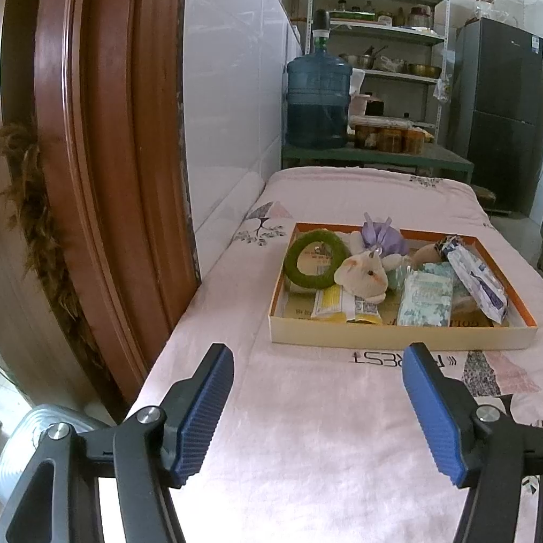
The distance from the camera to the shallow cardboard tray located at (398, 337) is 12.4 inches.
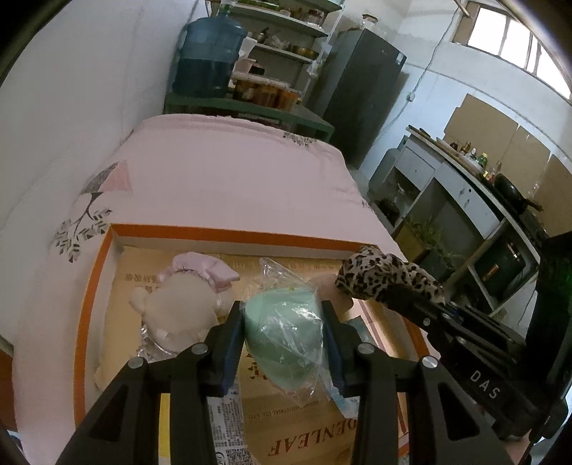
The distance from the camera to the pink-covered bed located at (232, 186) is 12.0 inches.
